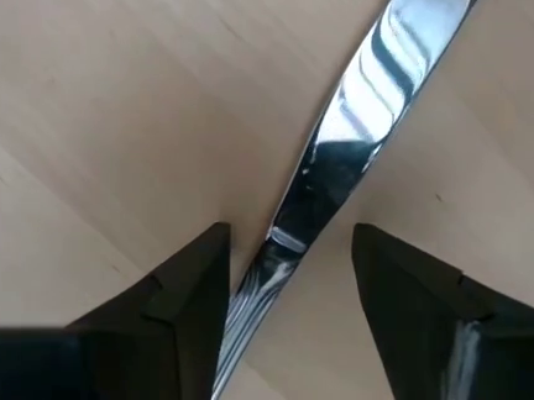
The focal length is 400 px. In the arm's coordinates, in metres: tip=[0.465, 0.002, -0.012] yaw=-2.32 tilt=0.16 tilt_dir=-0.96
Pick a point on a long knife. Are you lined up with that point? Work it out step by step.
Long knife: pixel (411, 35)
Going straight down, the gripper lands at: (296, 242)
Error right in the image: about 0.025 m
Error up in the image: about 0.053 m
Image right, in the arm's axes = (cos(yaw), sin(yaw)) = (cos(-2.32), sin(-2.32)) = (-0.681, -0.732)
Image up, in the arm's axes = (-sin(yaw), cos(yaw)) = (0.732, -0.681)
Move = error right * image right + error up * image up = 0.025 * (-0.681, -0.732) + 0.053 * (0.732, -0.681) = (0.022, -0.054) m
New position = tip + move = (0.465, 0.002) + (0.022, -0.054) = (0.487, -0.052) m
Distance to move = sqrt(0.022^2 + (-0.054)^2) = 0.058 m
Lined up (within 0.02 m)? 0.058 >= 0.02, so no
